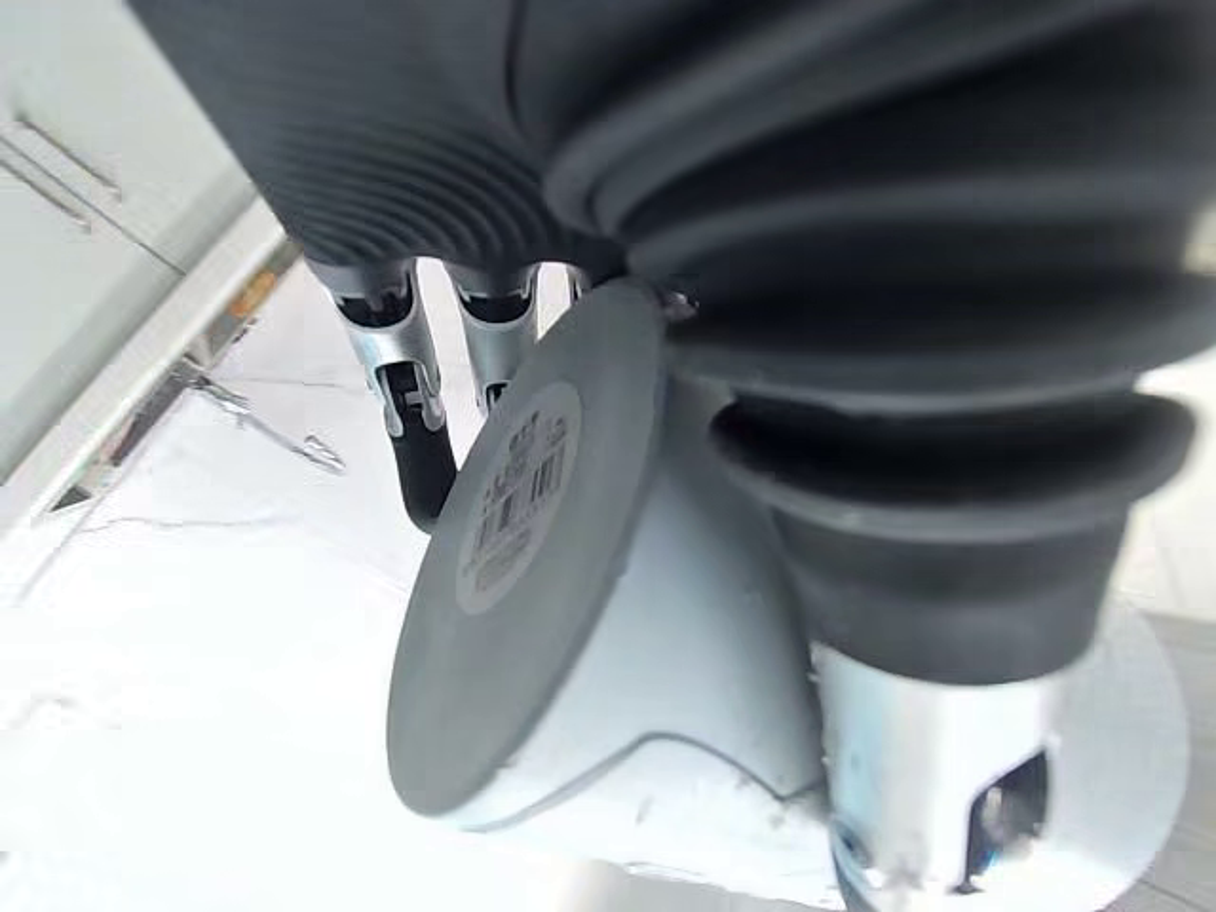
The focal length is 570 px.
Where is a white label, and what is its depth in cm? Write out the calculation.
Position in the image: (534, 460)
Endpoints: (473, 612), (565, 383)
Size in pixels = √((565 - 473)² + (612 - 383)²) = 247 px
Physical size ≈ 4.2 cm
Distance = focal length · physical size / size in pixels = 570 · 4.2 / 247 = 9.7 cm
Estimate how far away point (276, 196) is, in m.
0.10
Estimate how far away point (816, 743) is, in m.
0.08
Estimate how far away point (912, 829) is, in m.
0.07
